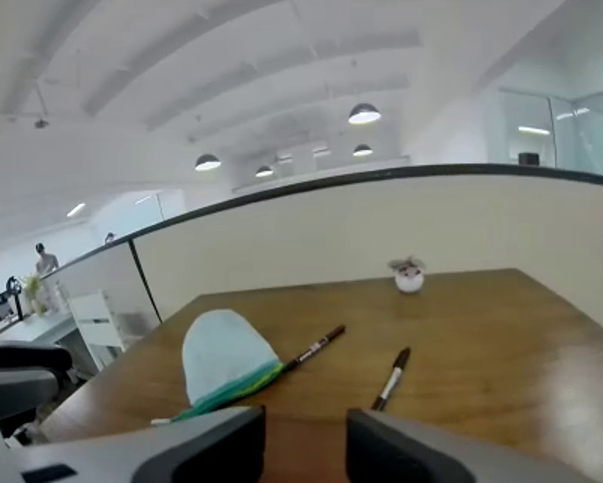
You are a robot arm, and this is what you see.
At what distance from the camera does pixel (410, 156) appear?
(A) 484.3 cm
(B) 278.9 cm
(A)

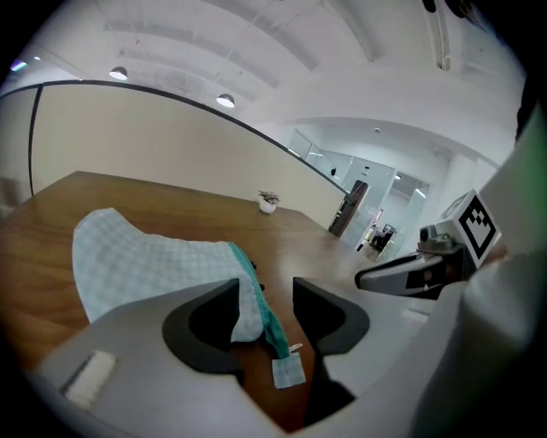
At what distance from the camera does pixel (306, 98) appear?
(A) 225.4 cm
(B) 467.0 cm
(A)

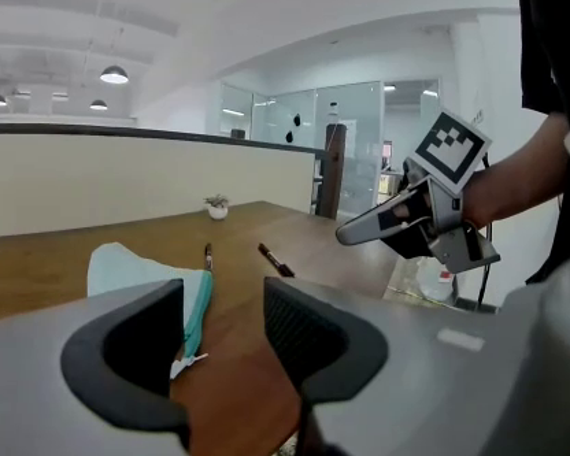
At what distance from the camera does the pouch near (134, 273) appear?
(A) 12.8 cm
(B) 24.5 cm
(B)

